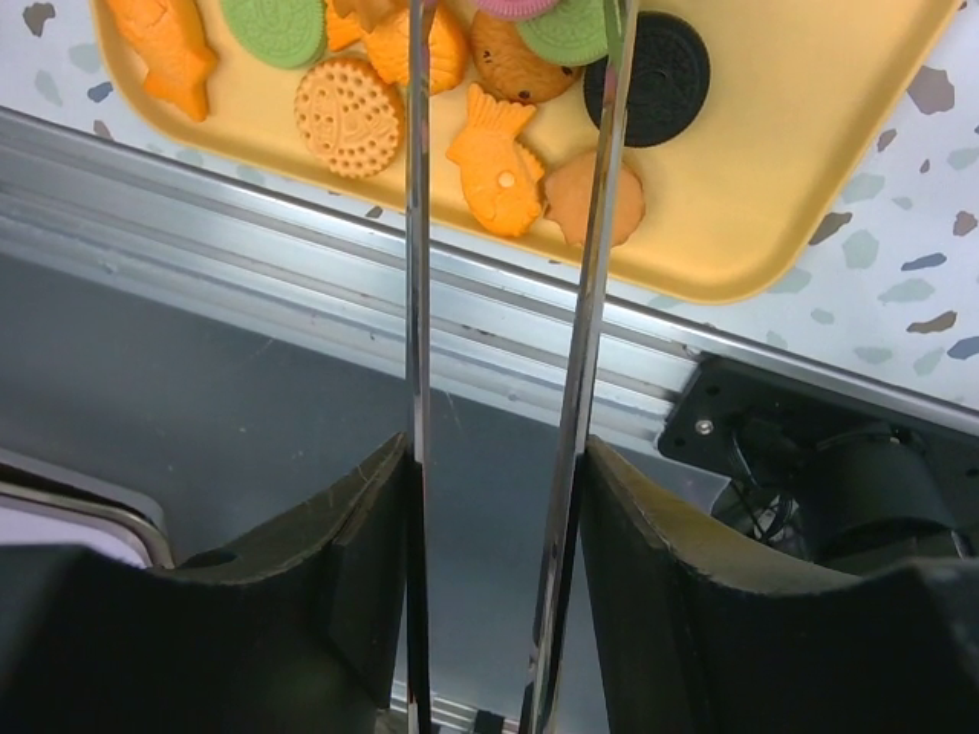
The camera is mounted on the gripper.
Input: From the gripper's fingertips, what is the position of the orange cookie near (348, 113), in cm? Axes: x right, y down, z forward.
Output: (-6.2, -12.7, 9.9)
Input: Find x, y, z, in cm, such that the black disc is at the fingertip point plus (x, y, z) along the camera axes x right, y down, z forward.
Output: (6.1, -13.0, 6.3)
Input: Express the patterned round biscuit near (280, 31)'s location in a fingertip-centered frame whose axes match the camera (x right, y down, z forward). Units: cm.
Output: (-8.6, -15.4, 8.6)
